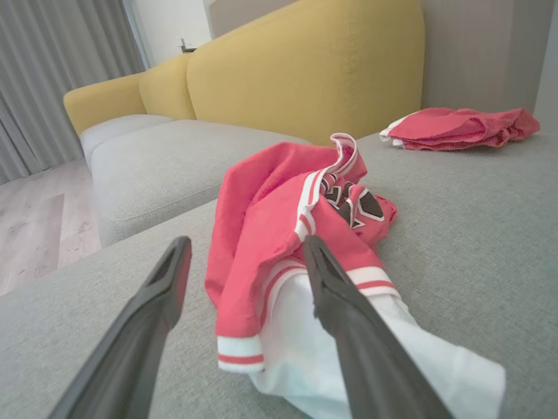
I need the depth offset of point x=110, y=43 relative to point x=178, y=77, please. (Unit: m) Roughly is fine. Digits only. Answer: 1.35
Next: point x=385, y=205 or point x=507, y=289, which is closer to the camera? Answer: point x=507, y=289
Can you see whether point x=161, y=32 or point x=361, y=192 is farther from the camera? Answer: point x=161, y=32
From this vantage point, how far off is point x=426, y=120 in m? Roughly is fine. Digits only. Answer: 0.46
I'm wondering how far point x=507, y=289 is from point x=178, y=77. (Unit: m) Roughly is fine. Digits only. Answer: 1.71
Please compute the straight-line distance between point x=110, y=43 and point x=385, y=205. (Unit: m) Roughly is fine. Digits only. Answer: 3.71
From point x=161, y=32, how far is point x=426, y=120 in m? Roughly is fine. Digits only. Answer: 2.63
